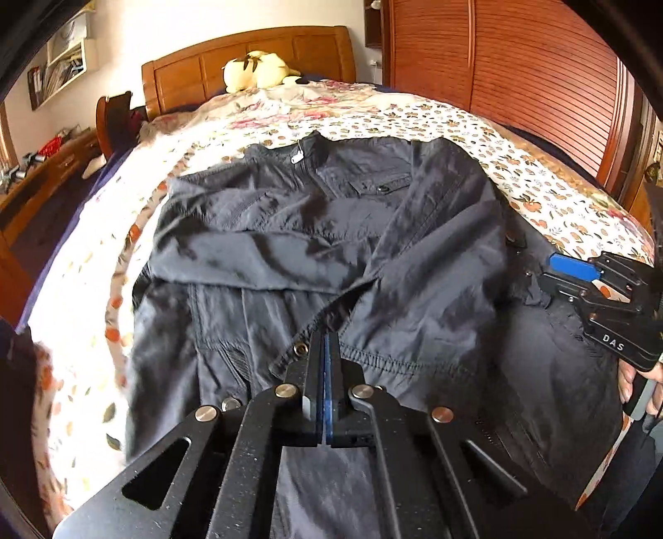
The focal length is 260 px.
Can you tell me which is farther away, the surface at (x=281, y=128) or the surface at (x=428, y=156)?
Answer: The surface at (x=281, y=128).
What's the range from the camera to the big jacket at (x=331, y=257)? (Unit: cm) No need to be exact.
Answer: 24 cm.
